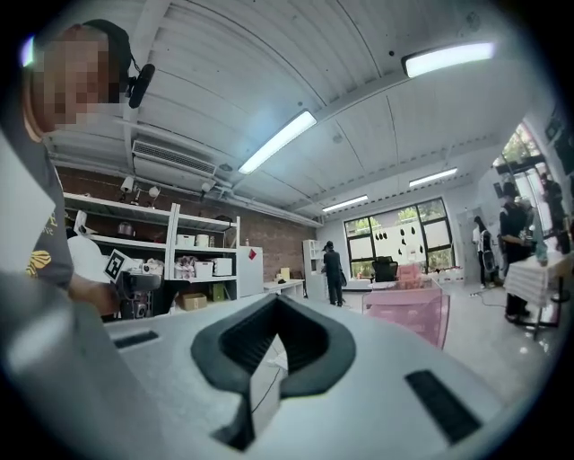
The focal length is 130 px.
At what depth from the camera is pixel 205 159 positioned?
1881 mm

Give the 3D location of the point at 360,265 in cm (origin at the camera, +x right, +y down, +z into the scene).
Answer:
(273.3, 125.7, 422.0)

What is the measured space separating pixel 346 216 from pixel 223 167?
4227mm

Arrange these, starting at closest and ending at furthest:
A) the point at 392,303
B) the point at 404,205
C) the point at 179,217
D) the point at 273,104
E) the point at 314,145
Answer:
the point at 392,303 → the point at 273,104 → the point at 179,217 → the point at 314,145 → the point at 404,205

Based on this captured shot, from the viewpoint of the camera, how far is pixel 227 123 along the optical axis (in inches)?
54.12

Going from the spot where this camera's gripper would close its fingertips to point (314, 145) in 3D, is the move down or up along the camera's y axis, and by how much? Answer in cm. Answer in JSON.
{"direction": "up", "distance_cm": 131.7}

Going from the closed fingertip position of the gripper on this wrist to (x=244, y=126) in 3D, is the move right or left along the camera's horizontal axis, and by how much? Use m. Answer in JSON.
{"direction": "left", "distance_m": 0.470}

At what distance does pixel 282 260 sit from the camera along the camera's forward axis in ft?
12.205

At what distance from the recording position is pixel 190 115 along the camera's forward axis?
1147 mm

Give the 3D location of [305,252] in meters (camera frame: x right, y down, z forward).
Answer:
(0.768, 0.750, 4.368)

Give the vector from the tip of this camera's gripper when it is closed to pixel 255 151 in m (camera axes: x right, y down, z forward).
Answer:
(-0.313, -0.984, 1.373)

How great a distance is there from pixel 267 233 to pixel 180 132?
2.789m

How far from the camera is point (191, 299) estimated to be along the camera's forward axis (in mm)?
1395

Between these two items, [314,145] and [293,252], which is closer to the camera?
[314,145]

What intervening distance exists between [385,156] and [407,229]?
2.850 metres

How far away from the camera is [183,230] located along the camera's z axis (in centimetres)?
200.4

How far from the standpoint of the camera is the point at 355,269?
14.192 feet

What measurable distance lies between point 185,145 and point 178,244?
1.426 meters

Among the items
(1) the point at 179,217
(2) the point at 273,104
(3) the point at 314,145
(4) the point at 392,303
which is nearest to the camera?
(4) the point at 392,303

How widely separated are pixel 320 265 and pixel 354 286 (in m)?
1.359

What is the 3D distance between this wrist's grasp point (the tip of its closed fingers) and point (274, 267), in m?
3.520

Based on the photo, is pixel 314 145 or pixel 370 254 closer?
pixel 314 145

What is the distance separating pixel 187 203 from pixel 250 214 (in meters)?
1.429

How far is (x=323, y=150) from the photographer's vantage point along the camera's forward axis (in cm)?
192.9

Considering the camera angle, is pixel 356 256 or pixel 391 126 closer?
pixel 391 126

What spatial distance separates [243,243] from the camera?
115.99 inches

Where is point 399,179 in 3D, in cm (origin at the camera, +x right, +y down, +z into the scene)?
(287.0, -121.8, 258.6)
